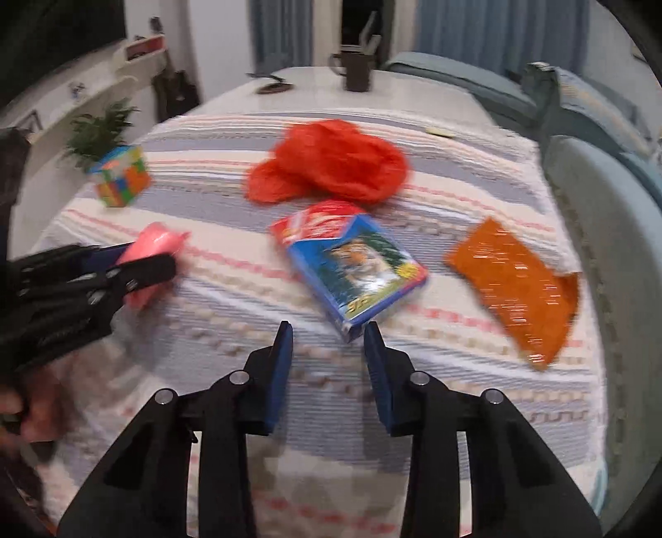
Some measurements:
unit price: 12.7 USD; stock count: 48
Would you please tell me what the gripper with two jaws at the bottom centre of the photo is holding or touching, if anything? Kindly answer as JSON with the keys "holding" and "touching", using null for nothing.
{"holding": null, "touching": null}
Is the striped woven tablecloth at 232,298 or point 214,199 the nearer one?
the striped woven tablecloth at 232,298
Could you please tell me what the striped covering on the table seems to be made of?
It seems to be made of woven fabric.
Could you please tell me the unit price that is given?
The unit price is 12.7 USD.
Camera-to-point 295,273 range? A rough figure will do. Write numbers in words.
sixteen centimetres
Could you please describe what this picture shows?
A black gripper with two open jaws faces a table with a striped cloth, on which lie a small colourful box, a crumpled red item, a shiny orange packet and a multicoloured cube, with blue-grey seating and curtains behind.
